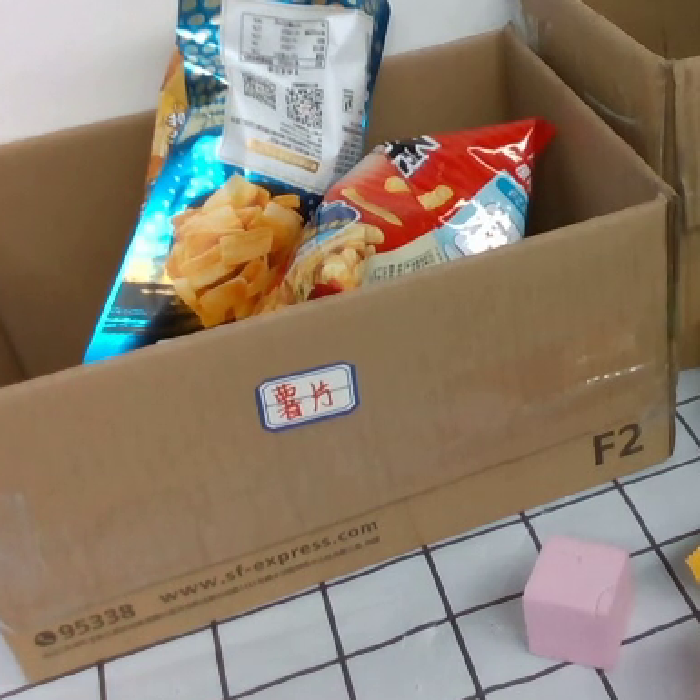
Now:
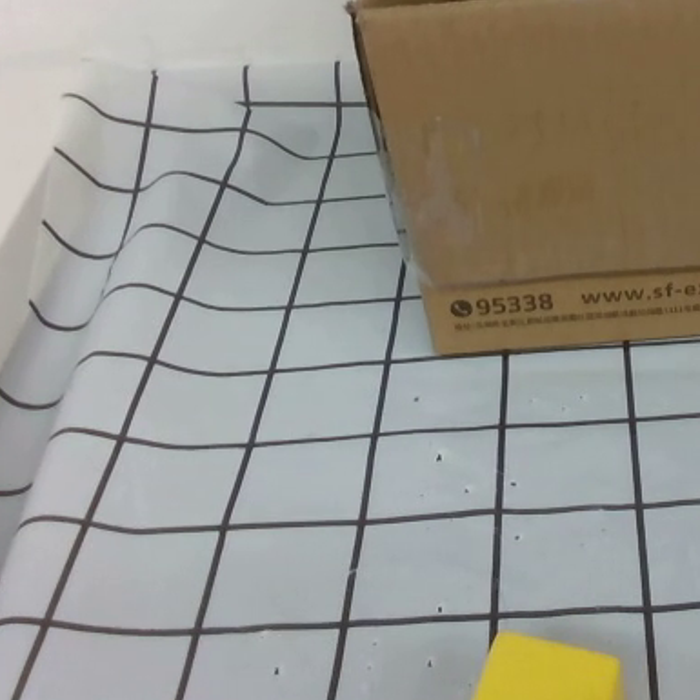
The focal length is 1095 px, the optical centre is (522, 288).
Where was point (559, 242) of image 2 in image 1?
[125, 561]
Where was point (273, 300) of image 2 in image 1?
out of view
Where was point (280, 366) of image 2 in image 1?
out of view
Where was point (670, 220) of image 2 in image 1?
[223, 519]
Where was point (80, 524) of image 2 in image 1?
out of view
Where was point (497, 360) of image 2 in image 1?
[92, 672]
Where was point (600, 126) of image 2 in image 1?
[138, 462]
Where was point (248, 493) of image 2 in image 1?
out of view
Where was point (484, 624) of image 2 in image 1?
out of view
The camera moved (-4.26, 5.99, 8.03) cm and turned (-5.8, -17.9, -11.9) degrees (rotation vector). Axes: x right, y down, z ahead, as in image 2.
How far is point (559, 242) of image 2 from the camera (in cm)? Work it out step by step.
In image 1: (125, 561)
Lens distortion: small
With the camera's turn undone = (125, 561) rotated by (5.8, 17.9, 11.9) degrees = (452, 386)
Disparity in y = 386 − 242 = 144 px
Pixels from centre = 386 − 288 = 98 px
Depth = (focal length × move down − pixels from centre × move ahead) ÷ disparity = (1095 × 5.99 − 98 × 8.03) ÷ 144 = (6559.05 − 786.94) ÷ 144 = 5772.11 ÷ 144 = 40.1 cm
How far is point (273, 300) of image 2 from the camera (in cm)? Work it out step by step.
In image 1: out of view, so can't triangulate
Estimated depth ≈ 49.1 cm
